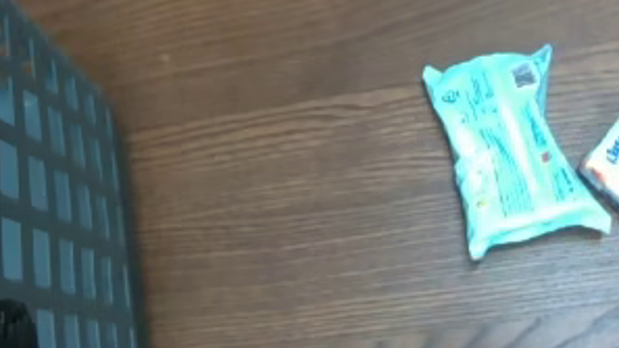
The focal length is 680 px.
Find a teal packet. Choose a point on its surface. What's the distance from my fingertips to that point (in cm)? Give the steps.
Where the fingertips would meet: pixel (377, 338), depth ≈ 9.5 cm
Teal packet: pixel (528, 199), depth ≈ 39.1 cm
Ahead = object depth − fingertip depth = 39.1 − 9.5 = 29.6 cm
Right of the fingertips ≈ 8.4 cm
Down from the fingertips ≈ 2.4 cm
Straight-line distance = √(ahead² + right² + down²) = √(29.6² + 8.4² + 2.4²) = 30.9 cm
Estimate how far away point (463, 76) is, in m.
0.44
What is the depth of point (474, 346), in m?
0.39
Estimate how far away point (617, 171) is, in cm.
39.1
